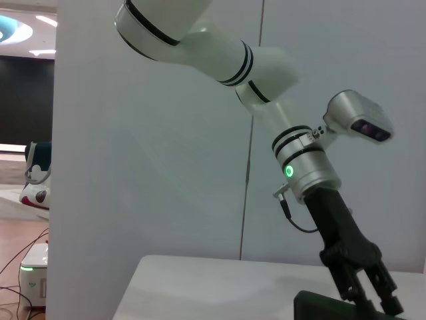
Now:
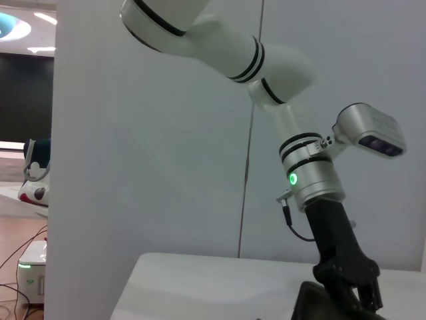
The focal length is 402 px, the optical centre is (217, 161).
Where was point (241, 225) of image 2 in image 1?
[243, 227]
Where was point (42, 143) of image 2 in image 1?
[43, 145]
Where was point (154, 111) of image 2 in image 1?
[155, 113]
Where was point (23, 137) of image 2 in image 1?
[24, 139]
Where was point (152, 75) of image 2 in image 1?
[152, 78]
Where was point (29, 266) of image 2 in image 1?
[31, 268]
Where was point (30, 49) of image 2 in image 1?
[32, 52]
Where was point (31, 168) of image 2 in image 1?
[32, 171]
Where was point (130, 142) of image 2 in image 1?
[130, 144]
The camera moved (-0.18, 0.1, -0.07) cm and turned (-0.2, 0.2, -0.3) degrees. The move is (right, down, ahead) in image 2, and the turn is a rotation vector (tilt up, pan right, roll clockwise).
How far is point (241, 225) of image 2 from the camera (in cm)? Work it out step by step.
In image 1: (243, 227)
Lens distortion: small
Corrected for the turn = (243, 227) rotated by (0.2, -0.2, 0.3) degrees = (241, 226)
Shift in y = 226 - 225 = 1 px, too small to triangulate
Depth: about 78.4 cm
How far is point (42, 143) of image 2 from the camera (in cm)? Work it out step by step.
In image 1: (43, 145)
Lens distortion: small
Corrected for the turn = (43, 145) rotated by (0.2, -0.2, 0.3) degrees = (41, 143)
Shift in x = 41 - 42 = -1 px, too small to triangulate
Depth: about 110.7 cm
